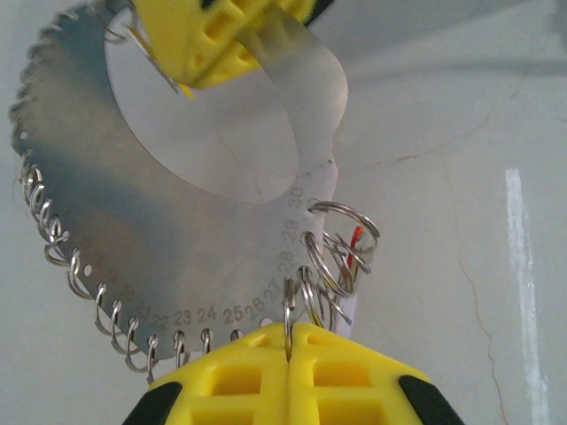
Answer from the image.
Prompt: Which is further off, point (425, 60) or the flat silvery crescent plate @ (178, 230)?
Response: point (425, 60)

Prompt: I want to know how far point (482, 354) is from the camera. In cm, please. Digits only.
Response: 20.4

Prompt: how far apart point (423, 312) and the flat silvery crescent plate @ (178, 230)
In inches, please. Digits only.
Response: 6.3

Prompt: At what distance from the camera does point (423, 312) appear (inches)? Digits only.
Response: 8.5

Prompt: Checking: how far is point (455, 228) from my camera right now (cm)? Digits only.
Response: 22.6

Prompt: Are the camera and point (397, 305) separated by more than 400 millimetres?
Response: no

